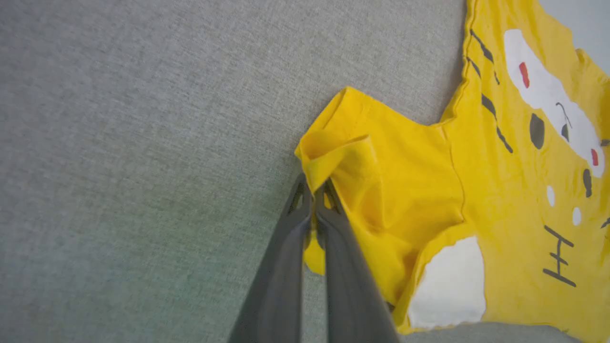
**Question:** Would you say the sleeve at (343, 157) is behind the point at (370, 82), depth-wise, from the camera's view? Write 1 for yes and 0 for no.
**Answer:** 0

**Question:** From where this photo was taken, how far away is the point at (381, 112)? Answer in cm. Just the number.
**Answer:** 12.8

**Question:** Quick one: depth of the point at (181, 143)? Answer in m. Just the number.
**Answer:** 0.101

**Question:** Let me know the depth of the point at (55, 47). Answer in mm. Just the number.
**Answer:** 87

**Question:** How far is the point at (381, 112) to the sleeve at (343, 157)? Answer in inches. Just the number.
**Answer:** 1.9

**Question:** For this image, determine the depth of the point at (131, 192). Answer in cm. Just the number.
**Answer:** 9.3

